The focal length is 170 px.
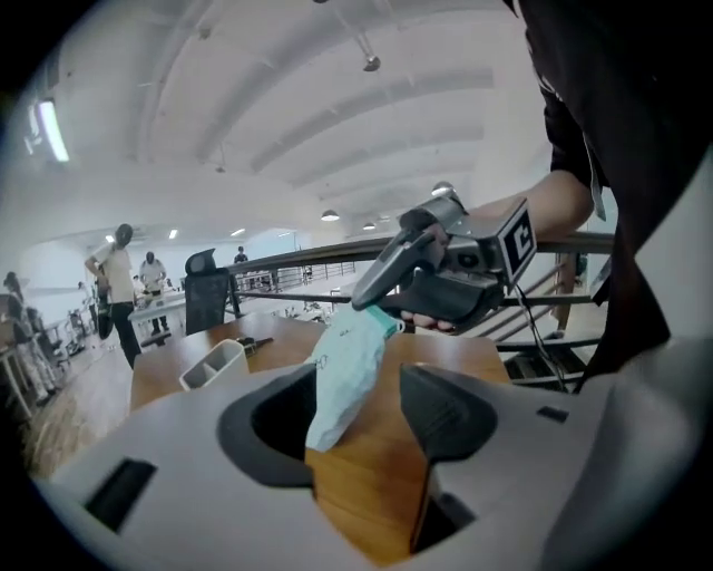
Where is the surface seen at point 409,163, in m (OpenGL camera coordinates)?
(1.335, 3.090, -3.685)

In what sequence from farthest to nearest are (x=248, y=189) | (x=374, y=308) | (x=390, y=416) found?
(x=248, y=189)
(x=390, y=416)
(x=374, y=308)

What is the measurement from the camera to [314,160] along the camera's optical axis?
142.09 inches

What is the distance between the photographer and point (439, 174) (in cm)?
390.3

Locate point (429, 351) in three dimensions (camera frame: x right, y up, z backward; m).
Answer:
(0.165, -0.159, -0.352)

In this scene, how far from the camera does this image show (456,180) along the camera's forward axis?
157.25 inches

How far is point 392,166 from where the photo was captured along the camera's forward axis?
386.6 centimetres

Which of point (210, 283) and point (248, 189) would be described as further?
point (248, 189)

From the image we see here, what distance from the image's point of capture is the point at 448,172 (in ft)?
12.323

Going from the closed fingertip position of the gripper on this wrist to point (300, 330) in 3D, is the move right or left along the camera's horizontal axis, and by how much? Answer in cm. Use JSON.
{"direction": "left", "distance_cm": 20.6}

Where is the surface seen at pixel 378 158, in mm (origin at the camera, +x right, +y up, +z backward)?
(516, 3123, -3633)

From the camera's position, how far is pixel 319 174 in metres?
4.214

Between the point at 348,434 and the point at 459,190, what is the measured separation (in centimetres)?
611.0

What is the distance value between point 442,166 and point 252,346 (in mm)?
5207

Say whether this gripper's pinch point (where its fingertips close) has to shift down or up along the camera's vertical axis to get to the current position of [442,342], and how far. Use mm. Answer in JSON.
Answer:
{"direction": "down", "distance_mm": 97}

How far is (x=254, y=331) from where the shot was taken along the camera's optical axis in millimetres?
554

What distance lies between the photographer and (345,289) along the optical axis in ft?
22.062

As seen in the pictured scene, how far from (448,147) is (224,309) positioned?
192.25 inches

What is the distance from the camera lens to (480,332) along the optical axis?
68.91 inches

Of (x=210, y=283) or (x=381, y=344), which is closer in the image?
(x=381, y=344)

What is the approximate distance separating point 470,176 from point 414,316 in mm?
5728

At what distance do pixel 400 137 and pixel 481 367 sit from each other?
4.349 meters

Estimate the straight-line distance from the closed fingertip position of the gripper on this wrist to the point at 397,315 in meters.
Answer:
0.073

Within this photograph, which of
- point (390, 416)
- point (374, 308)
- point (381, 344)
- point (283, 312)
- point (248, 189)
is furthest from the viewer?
point (283, 312)

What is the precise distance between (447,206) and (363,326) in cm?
13.9

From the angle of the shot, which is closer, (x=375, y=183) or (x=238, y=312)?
(x=238, y=312)

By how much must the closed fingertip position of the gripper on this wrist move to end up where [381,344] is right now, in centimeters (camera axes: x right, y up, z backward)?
(1.2, 0.1, -2.7)
